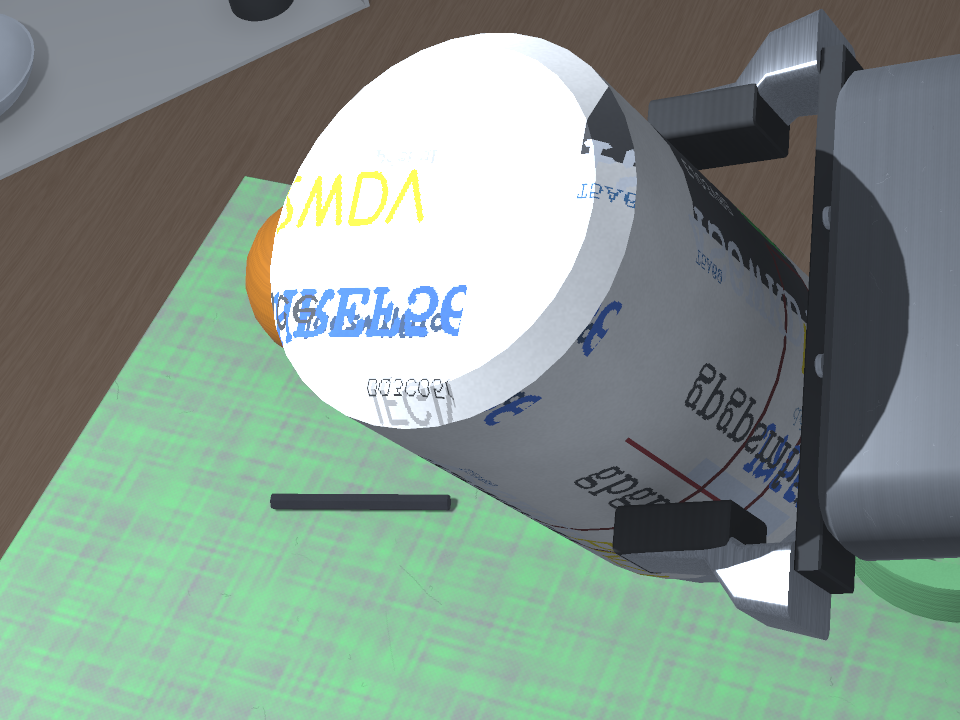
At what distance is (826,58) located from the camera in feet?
1.505

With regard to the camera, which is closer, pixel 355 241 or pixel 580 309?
pixel 580 309

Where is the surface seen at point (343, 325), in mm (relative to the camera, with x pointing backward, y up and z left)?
(-420, 7, 28)

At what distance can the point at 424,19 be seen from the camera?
90.02 inches

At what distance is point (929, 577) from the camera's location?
32.34 inches

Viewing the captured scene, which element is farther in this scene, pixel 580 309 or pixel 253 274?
pixel 253 274

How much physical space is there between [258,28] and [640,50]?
44.1 centimetres

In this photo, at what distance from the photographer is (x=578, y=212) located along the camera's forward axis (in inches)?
15.71

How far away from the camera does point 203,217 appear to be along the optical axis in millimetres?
2135

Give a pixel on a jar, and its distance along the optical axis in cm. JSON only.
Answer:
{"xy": [542, 295], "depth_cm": 39.7}

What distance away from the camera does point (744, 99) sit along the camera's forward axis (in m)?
0.466

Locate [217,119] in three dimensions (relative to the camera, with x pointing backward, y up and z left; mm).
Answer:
(-2231, 263, 287)

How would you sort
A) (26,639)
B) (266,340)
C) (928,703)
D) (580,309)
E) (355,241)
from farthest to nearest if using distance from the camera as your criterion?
1. (266,340)
2. (26,639)
3. (928,703)
4. (355,241)
5. (580,309)

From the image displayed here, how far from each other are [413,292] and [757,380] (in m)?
0.086

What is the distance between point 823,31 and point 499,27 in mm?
1820

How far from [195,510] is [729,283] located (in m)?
0.535

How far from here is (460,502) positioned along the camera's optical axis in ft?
2.992

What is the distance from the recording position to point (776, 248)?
0.484 meters
